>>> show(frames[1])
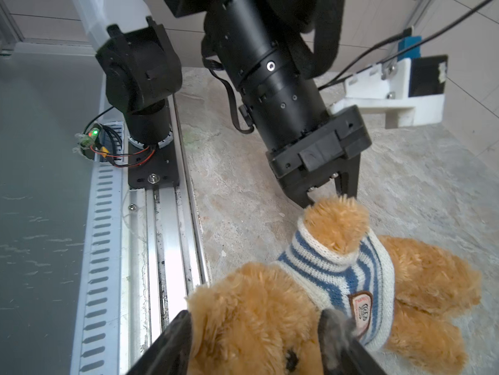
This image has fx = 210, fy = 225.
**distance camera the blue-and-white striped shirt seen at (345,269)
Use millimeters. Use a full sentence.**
Seen from the camera, the blue-and-white striped shirt seen at (345,269) lies at a depth of 159 mm.

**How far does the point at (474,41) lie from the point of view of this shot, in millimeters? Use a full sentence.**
The camera's distance to the point at (474,41) comes out to 562 mm.

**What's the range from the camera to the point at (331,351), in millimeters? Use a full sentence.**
The point at (331,351) sits 73 mm from the camera.

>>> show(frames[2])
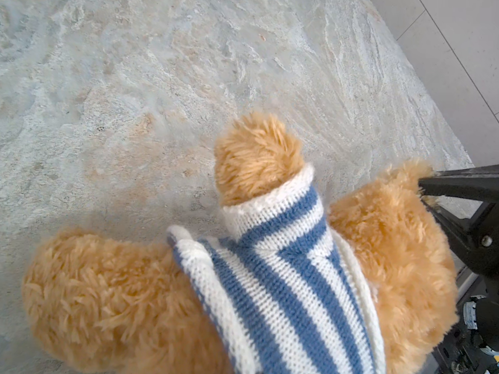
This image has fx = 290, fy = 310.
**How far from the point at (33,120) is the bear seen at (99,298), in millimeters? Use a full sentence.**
The bear seen at (99,298) and the point at (33,120) sit about 197 mm from each other.

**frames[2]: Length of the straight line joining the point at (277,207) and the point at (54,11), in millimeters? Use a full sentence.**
The point at (54,11) lies at a distance from the point at (277,207) of about 322 mm.

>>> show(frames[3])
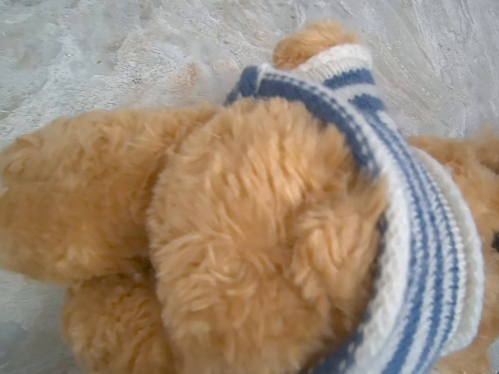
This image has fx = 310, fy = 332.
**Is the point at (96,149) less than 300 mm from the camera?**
Yes

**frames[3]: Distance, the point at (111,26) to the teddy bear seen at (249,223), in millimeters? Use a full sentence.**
The estimated distance from the teddy bear seen at (249,223) to the point at (111,26) is 244 mm.

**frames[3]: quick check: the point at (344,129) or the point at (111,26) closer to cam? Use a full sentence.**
Comparing the point at (344,129) and the point at (111,26), the smaller distance from the camera belongs to the point at (344,129).

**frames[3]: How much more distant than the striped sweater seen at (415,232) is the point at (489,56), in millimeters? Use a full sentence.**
Along the optical axis, the point at (489,56) is offset behind the striped sweater seen at (415,232) by 348 mm.

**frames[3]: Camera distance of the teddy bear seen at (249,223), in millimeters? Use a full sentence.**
The teddy bear seen at (249,223) has a depth from the camera of 90 mm.

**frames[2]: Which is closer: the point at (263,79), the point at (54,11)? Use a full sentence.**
Of the point at (263,79) and the point at (54,11), the camera is closer to the point at (54,11).

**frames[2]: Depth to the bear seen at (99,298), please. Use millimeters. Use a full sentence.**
The range from the camera to the bear seen at (99,298) is 120 mm.

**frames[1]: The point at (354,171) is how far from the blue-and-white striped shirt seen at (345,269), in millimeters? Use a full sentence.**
A string stretched from the blue-and-white striped shirt seen at (345,269) to the point at (354,171) would measure 74 mm.

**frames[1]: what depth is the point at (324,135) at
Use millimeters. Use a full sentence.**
The point at (324,135) lies at roughly 141 mm from the camera.

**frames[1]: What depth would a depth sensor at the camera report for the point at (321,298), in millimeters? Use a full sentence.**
The camera sees the point at (321,298) at a depth of 152 mm.

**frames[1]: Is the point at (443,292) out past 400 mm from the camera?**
No

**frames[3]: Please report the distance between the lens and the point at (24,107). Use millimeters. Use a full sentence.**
The picture puts the point at (24,107) at a depth of 220 mm.

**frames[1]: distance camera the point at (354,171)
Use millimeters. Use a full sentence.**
The picture puts the point at (354,171) at a depth of 175 mm.

